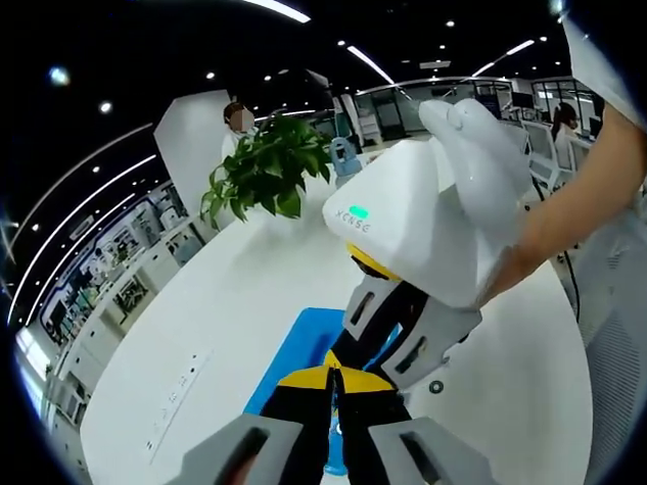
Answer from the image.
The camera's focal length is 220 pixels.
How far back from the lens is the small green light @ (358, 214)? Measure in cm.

7.3 cm

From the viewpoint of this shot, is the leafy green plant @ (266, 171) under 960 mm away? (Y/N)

Y

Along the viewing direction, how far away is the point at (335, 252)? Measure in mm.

462 mm

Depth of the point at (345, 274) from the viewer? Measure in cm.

39.0 cm

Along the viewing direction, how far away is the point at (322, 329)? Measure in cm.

27.1 cm

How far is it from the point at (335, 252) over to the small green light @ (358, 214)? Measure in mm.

390 mm

